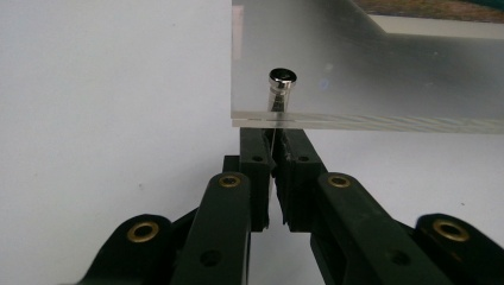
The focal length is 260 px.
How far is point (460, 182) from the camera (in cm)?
14.3
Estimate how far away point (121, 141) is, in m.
0.137
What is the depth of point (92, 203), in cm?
11.7
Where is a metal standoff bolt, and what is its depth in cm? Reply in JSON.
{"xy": [282, 76], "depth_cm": 9.3}
